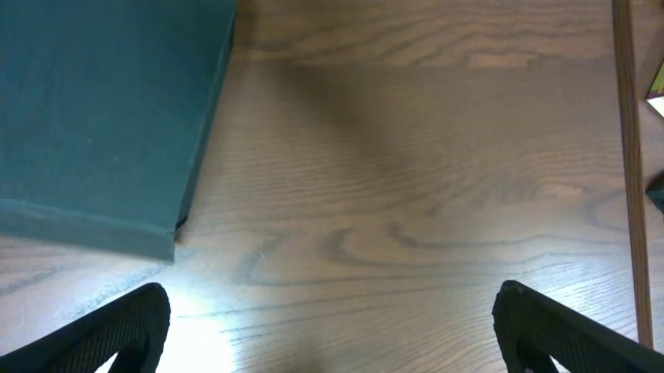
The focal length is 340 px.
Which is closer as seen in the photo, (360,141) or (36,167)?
(36,167)

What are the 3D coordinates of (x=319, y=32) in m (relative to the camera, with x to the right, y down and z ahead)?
(-0.011, -0.165, 0.363)

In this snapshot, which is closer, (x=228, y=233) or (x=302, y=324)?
(x=228, y=233)

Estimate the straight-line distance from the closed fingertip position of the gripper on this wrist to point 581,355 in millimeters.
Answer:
58

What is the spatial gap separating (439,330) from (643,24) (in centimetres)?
55.5

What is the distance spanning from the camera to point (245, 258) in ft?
1.108

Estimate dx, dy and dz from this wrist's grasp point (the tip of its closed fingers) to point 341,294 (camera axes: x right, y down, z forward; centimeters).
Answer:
(1.5, 8.6, 27.4)

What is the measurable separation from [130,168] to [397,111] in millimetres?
280

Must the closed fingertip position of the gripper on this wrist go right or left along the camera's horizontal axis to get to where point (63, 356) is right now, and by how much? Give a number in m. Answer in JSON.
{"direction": "left", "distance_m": 0.048}

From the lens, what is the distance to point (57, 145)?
0.218 m

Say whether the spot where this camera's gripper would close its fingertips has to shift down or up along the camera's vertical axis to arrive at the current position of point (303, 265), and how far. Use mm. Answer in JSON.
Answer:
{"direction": "down", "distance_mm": 51}

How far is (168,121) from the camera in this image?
0.238 m

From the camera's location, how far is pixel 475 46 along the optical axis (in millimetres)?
426

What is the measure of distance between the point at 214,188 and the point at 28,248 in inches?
6.24

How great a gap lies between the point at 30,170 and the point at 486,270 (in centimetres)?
46.2

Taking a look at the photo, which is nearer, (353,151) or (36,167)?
(36,167)

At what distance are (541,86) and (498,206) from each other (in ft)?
0.591

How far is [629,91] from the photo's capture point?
50.3 cm

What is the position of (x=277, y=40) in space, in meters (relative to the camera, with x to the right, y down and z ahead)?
(-0.053, -0.150, 0.349)

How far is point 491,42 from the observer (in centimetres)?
43.3

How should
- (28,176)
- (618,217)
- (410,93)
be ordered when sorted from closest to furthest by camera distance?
(28,176)
(410,93)
(618,217)

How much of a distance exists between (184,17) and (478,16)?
36.3cm

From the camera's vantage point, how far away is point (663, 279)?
516 millimetres

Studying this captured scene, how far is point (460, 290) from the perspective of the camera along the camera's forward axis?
416 mm

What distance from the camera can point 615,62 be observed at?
0.502 m

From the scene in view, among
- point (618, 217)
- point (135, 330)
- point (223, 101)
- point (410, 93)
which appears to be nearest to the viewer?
point (135, 330)

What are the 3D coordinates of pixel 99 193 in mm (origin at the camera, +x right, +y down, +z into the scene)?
(-154, 6, 225)
